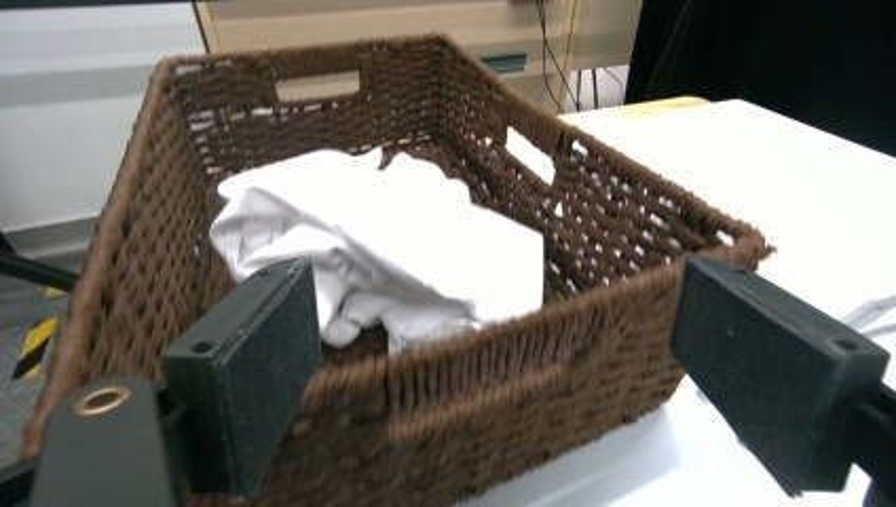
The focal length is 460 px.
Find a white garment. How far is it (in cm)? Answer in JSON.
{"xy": [427, 265], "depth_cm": 24.2}
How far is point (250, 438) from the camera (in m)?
0.070
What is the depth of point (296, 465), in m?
0.150
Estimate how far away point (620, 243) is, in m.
0.266
